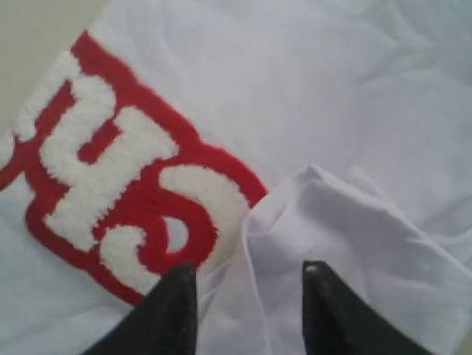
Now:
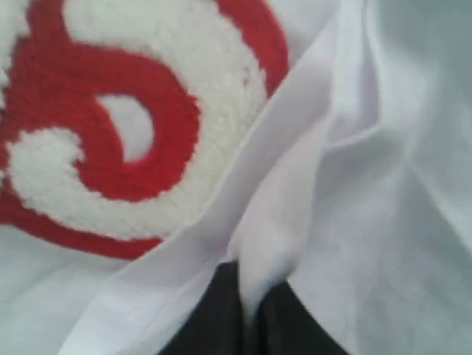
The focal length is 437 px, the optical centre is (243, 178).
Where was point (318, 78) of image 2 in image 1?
[299, 231]
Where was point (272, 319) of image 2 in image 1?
on the gripper
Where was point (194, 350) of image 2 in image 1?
on the gripper
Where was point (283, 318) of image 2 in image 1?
on the gripper
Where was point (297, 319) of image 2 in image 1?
on the gripper
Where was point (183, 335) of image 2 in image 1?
on the gripper
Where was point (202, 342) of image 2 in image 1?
on the gripper
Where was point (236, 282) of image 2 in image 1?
on the gripper
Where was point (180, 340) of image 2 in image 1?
on the gripper
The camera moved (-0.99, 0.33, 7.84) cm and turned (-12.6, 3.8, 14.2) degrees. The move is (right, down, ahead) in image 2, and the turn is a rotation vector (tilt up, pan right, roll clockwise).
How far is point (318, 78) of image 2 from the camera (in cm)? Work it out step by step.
Same point in image 1: (299, 231)
Lens distortion: small
Corrected for the turn = (299, 231) rotated by (12.6, -3.8, -14.2) degrees = (269, 124)
Parallax in x = 269 - 318 = -49 px
Pixels from centre = 269 - 243 = 26 px
Depth = (focal length · move right - pixels from centre · move ahead) / parallax = (437 · (-0.99) - 26 · 7.84) / (-49) = (-432.63 - 203.84) / (-49) = -636.47 / (-49) = 13.0 cm
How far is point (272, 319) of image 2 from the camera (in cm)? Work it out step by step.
Same point in image 1: it moves with the camera, so can't triangulate
Estimated depth ≈ 8.6 cm
